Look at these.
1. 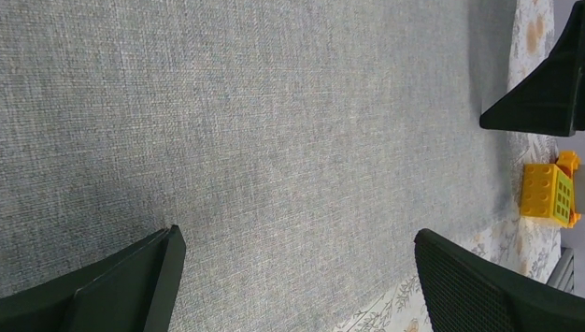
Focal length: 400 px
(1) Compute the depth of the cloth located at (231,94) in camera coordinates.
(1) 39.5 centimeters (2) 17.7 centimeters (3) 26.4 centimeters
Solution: (2)
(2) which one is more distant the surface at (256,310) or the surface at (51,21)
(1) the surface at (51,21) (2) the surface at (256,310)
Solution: (2)
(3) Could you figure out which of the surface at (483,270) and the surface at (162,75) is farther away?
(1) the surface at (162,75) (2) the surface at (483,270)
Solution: (1)
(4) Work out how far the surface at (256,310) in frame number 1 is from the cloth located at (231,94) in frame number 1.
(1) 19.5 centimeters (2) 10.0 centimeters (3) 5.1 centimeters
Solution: (2)
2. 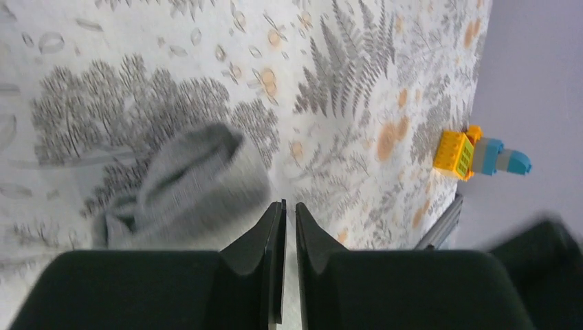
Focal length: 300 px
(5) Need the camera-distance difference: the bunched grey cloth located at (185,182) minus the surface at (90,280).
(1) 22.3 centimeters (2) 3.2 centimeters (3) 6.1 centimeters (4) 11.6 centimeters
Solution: (4)
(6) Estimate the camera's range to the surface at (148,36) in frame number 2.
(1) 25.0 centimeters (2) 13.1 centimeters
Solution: (2)
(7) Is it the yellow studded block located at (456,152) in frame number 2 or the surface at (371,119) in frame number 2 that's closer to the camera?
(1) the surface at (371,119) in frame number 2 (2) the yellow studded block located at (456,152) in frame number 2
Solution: (1)
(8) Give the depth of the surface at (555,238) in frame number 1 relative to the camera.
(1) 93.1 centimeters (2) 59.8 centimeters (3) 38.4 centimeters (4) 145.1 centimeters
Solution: (2)
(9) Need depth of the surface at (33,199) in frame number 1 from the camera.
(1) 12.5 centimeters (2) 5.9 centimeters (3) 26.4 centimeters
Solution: (1)
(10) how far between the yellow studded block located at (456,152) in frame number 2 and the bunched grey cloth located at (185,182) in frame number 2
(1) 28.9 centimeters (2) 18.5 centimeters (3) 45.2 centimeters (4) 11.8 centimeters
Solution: (3)
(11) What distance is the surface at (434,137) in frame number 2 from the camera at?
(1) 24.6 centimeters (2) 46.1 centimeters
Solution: (2)
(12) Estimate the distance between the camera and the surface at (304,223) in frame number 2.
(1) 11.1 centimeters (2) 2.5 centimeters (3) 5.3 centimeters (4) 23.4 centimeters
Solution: (1)
